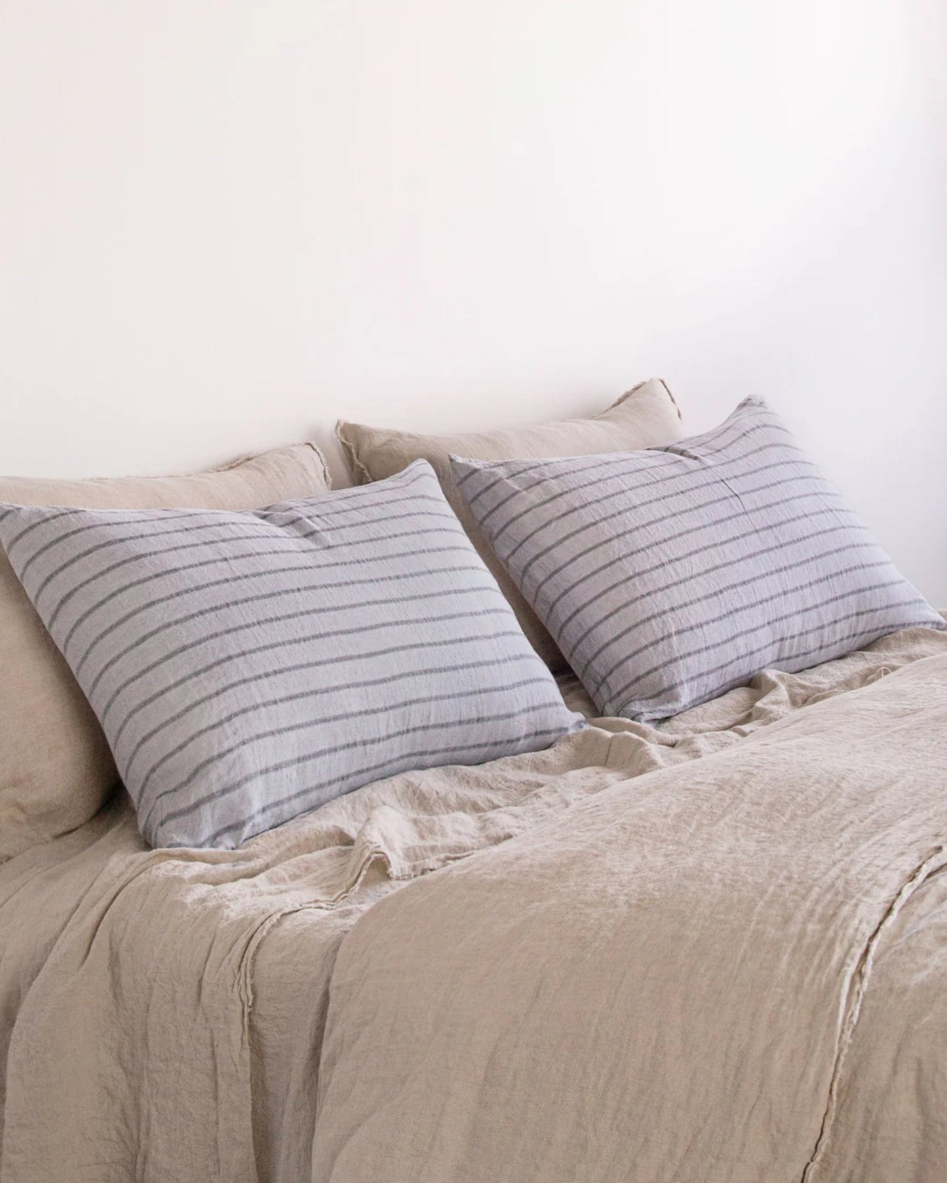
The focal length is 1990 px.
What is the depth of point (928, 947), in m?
2.043
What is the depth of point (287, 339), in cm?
329.7
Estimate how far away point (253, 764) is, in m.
2.550
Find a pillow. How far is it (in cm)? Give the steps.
Location: (518, 445)
Endpoints: (356, 478), (681, 433)
Apparent span = √((681 − 356)² + (478 − 433)²) = 328 px
Real span ≈ 56.0 cm
Depth = focal length × real span ÷ apparent span = 1990 × 56.0 ÷ 328 = 339.8 cm
